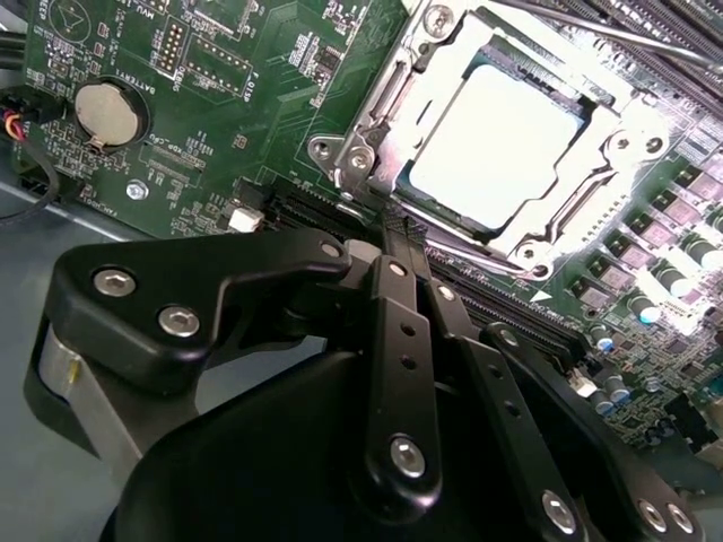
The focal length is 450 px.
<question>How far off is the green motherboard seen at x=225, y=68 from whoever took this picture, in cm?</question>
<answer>14</answer>
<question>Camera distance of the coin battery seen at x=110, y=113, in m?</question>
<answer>0.14</answer>
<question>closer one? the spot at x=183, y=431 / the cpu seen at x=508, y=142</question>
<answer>spot at x=183, y=431</answer>
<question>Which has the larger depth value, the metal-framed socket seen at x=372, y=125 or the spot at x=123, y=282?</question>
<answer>metal-framed socket seen at x=372, y=125</answer>
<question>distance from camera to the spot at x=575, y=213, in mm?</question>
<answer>154</answer>
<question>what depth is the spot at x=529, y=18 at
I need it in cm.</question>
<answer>13</answer>
